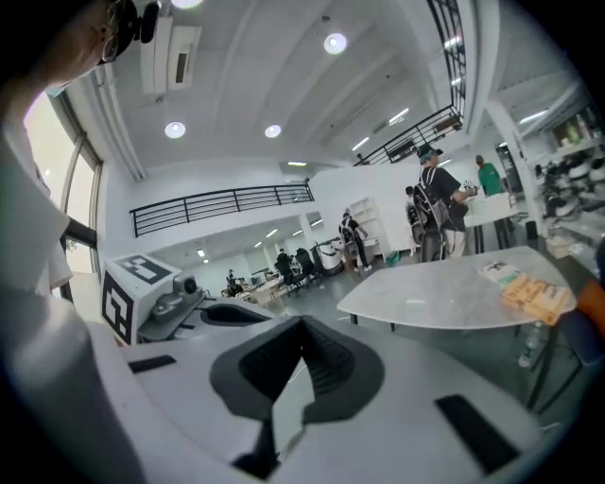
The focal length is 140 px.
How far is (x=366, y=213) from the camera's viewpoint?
3.904m

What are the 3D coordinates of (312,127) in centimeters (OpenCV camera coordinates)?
(30.5, -452.6, 461.3)

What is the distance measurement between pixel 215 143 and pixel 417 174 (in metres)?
6.017

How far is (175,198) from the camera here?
2991 mm

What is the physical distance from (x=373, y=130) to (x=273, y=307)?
7682 millimetres

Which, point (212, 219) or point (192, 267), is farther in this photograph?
point (192, 267)

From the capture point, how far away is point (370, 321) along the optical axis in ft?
5.089

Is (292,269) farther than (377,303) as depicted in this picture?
Yes

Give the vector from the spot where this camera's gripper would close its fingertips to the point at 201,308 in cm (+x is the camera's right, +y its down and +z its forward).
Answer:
(-10.4, 1.7, 2.0)

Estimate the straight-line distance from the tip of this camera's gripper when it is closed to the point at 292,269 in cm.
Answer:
383.1

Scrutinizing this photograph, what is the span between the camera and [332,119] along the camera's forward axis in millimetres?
4398

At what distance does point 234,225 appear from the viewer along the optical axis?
3.560m

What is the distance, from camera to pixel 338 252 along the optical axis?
4.397 metres

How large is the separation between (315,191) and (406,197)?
2.989m

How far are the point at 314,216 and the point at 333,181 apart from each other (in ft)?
5.021

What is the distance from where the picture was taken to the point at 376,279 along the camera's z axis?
105.5 cm

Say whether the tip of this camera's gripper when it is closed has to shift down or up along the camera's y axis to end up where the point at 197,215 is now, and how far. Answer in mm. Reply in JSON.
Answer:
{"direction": "up", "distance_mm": 834}

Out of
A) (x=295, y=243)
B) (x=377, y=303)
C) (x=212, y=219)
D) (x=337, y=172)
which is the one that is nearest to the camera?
(x=377, y=303)

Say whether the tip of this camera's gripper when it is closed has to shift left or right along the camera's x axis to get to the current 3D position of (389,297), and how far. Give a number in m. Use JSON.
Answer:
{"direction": "right", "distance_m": 0.502}

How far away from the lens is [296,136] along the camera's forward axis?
4909 mm

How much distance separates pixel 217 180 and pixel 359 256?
4.686 meters

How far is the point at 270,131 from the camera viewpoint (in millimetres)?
3833

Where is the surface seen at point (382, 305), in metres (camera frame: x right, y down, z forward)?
(0.421, 0.336, 0.680)

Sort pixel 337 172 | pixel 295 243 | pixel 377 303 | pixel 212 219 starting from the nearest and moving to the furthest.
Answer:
pixel 377 303 < pixel 212 219 < pixel 337 172 < pixel 295 243

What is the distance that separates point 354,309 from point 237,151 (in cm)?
540.0

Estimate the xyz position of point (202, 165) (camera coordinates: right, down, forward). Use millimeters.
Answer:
(-3147, -2411, 3530)

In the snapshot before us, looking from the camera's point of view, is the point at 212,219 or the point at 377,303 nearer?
the point at 377,303
